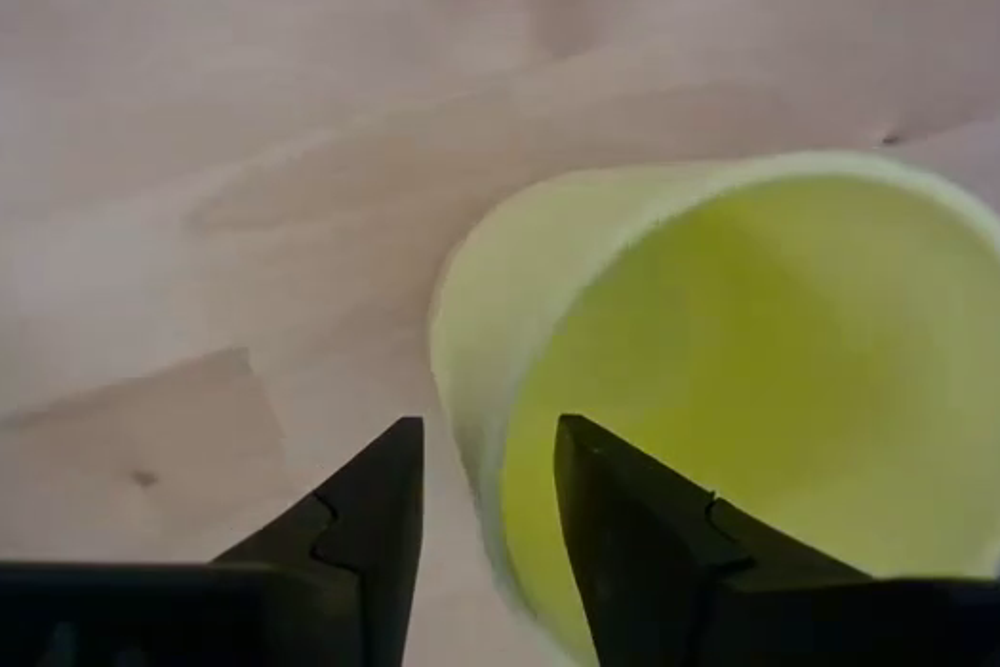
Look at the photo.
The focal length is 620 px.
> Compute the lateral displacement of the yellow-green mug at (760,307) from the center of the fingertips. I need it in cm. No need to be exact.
right 7 centimeters
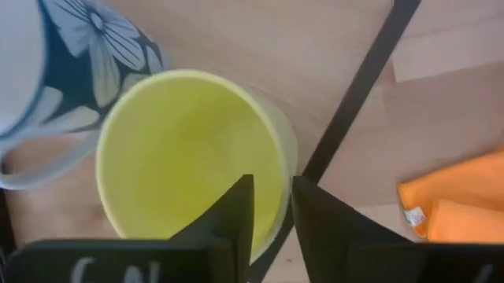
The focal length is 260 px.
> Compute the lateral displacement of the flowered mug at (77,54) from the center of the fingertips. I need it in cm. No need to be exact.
left 9 centimeters
